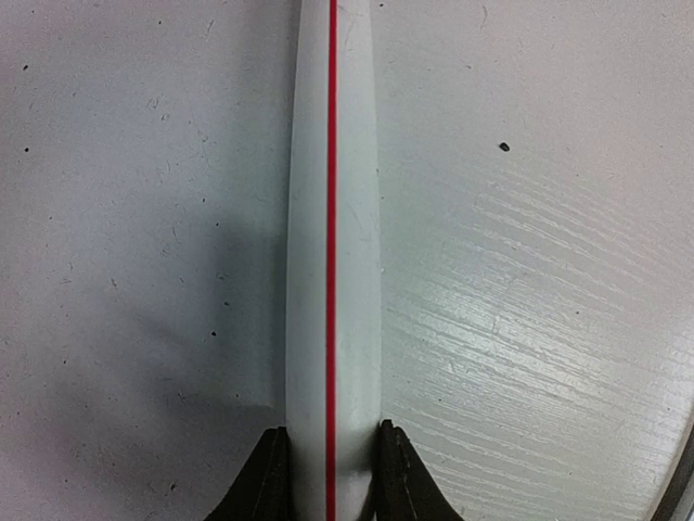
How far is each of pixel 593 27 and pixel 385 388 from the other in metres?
0.179

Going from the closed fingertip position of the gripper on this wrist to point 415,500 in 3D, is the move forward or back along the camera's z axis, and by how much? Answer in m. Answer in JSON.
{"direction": "back", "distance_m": 0.034}

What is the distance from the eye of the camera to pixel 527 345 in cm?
10.3

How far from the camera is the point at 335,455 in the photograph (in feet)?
0.266

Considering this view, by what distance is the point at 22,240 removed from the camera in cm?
12.3

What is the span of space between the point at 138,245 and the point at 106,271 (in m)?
0.017

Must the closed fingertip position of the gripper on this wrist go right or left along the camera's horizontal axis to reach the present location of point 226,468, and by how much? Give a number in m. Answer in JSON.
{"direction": "left", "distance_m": 0.037}

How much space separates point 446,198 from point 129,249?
0.360ft

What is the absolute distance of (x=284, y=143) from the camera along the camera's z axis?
11.9 centimetres

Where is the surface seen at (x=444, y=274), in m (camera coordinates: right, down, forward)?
(0.032, 0.006, 0.109)

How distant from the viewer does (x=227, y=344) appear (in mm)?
110

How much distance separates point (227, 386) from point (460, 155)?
0.347 ft

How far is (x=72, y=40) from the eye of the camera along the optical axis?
0.141 metres

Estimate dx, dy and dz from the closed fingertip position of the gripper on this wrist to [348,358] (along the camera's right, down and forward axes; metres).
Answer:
(0.003, -0.023, 0.004)

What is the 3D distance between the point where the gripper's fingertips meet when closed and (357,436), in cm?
1.1

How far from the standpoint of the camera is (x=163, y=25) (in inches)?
5.29

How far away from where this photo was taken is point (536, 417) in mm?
99

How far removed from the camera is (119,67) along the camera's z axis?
0.434 ft

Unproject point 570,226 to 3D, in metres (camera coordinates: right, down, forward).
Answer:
(0.079, -0.009, 0.108)

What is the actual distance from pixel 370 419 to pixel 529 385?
5.3cm

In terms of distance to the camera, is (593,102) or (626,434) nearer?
(626,434)

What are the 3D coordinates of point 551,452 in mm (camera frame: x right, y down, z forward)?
(71, 66, 96)

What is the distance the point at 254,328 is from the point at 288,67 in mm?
93

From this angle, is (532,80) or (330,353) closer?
(330,353)
